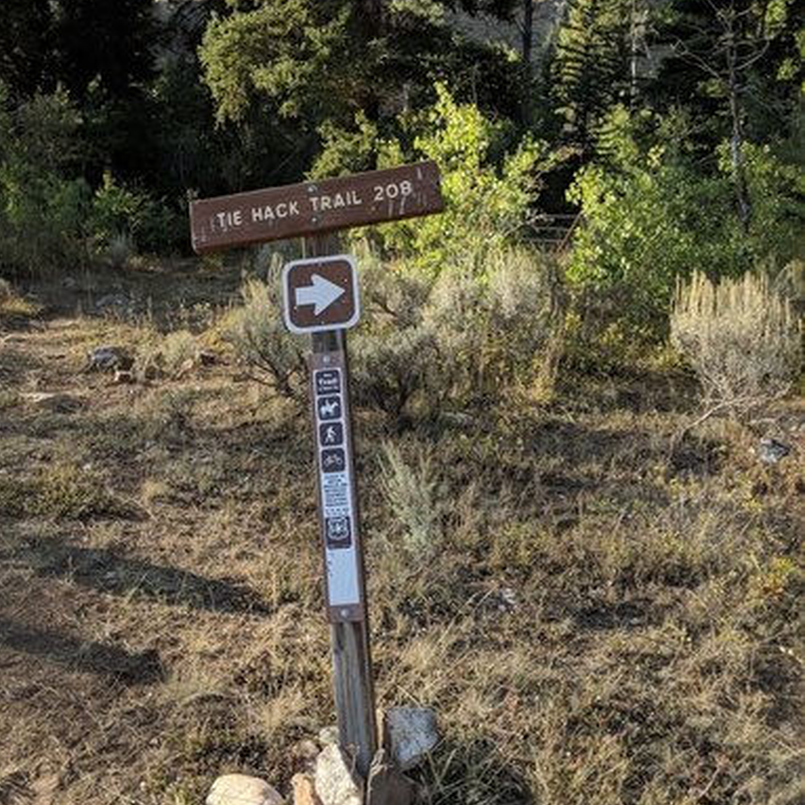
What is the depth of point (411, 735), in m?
3.19
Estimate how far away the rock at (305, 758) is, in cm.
330.7
